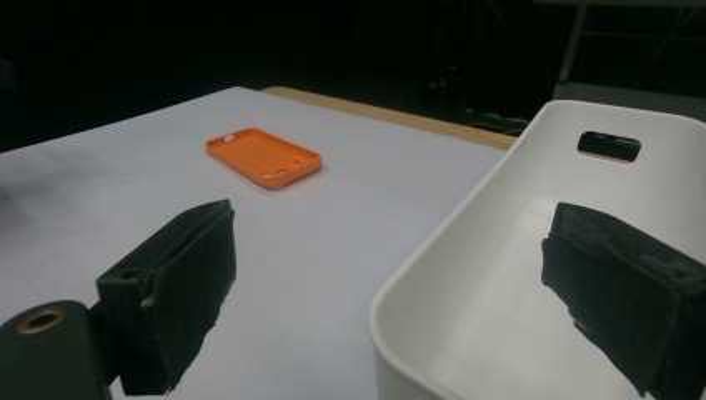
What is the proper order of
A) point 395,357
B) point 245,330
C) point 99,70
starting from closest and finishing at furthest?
point 395,357
point 245,330
point 99,70

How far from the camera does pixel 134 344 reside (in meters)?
0.06

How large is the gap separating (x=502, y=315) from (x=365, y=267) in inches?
3.84

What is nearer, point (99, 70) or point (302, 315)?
point (302, 315)

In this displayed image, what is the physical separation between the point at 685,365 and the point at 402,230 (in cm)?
24.5

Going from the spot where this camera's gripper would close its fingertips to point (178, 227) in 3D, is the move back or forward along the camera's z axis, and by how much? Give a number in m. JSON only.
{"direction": "back", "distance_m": 0.037}

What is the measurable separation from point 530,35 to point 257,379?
78.64 inches

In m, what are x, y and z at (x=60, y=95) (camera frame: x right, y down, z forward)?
(-0.732, -0.261, 0.902)

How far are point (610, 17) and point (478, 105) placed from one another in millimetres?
768

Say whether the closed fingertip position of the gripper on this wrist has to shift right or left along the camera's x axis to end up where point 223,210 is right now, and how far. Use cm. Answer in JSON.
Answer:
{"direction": "left", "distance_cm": 3.9}

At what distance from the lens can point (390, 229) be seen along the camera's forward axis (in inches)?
12.11

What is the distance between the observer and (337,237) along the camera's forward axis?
11.86 inches

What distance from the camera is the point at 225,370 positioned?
8.04 inches

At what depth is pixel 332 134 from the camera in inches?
19.10

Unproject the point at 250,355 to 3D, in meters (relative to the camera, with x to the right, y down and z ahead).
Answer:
(-0.059, 0.092, 0.212)

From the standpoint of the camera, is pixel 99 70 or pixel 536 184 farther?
pixel 99 70

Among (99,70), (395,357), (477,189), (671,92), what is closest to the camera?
(395,357)

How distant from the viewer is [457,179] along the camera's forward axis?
1.233 ft

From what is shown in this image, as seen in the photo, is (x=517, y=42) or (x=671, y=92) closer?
(x=671, y=92)

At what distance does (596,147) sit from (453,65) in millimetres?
838

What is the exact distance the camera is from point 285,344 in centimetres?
21.7

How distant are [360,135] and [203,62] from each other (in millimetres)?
970

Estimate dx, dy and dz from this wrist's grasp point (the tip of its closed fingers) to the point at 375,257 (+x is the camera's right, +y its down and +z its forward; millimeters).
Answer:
(10, 36, 167)

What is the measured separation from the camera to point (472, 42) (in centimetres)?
150.2

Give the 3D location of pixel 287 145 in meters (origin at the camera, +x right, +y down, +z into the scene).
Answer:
(-0.078, -0.066, 0.440)

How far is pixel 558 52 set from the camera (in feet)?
5.68

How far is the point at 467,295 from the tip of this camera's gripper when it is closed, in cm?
14.5
